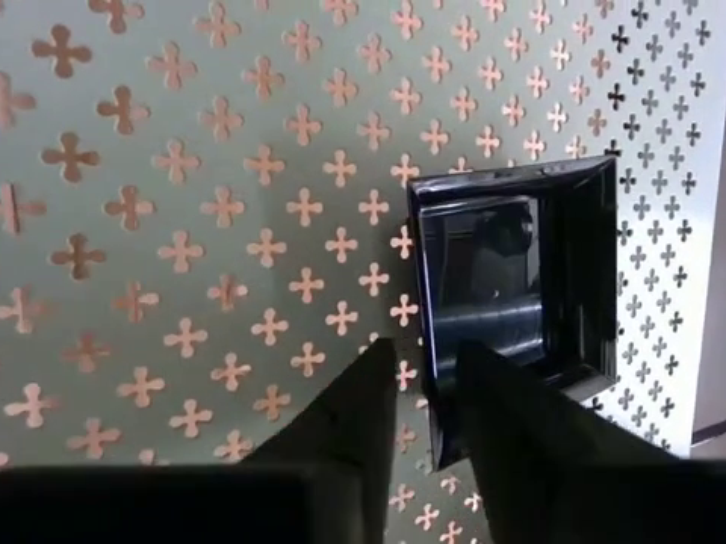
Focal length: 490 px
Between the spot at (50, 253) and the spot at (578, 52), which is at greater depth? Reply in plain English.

When the spot at (50, 253) and the spot at (578, 52) are compared by camera distance, the farther is the spot at (578, 52).

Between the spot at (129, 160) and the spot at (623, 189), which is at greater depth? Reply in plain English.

When the spot at (129, 160) and the spot at (623, 189) are compared by camera distance, the farther is the spot at (623, 189).

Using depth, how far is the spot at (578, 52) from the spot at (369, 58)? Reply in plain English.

The spot at (578, 52) and the spot at (369, 58) sit about 0.07 m from each other.

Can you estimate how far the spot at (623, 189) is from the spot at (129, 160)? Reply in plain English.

The Euclidean distance from the spot at (129, 160) to the spot at (623, 189) measures 0.14 m.

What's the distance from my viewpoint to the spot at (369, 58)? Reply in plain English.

The z-distance from the camera to the spot at (369, 58) is 0.10 m.

